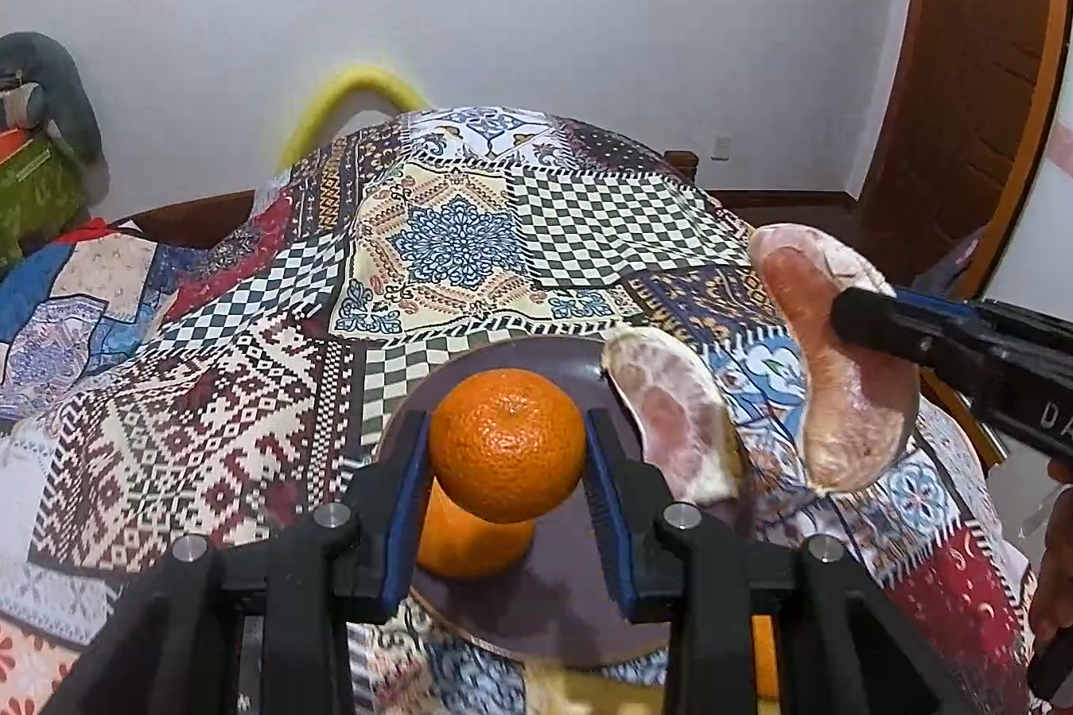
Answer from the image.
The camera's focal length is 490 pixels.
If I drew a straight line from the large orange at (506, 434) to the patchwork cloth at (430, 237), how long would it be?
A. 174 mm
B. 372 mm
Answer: B
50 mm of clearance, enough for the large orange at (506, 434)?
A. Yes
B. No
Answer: A
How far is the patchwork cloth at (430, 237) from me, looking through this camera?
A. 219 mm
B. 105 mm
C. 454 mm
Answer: C
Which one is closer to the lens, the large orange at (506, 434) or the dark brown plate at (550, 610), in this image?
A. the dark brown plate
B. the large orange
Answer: B
